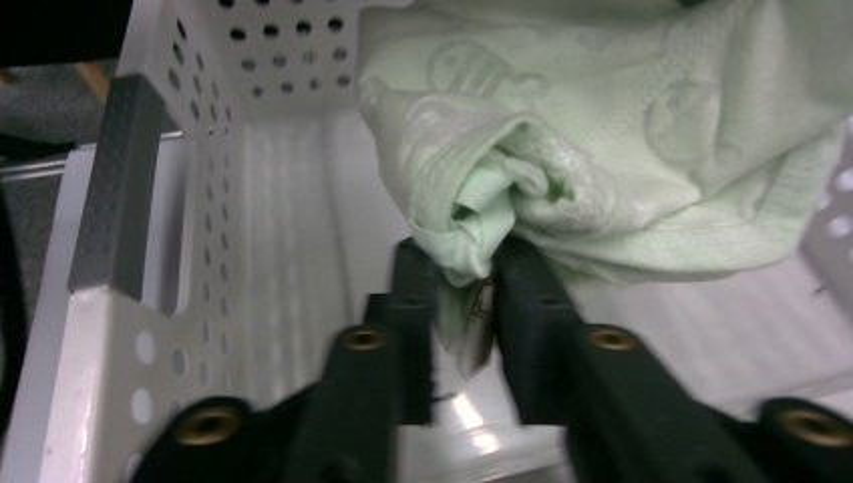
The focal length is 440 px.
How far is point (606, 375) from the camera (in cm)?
6.1
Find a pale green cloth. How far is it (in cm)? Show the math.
Location: (604, 129)
Endpoints: (377, 142), (839, 142)
Apparent span = 839 - 377 = 462 px
Actual span: about 9.4 cm
Distance from the camera = focal length * actual span / apparent span = 440 * 9.4 / 462 = 9.0 cm
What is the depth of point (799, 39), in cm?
8.2
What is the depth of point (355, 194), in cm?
22.0
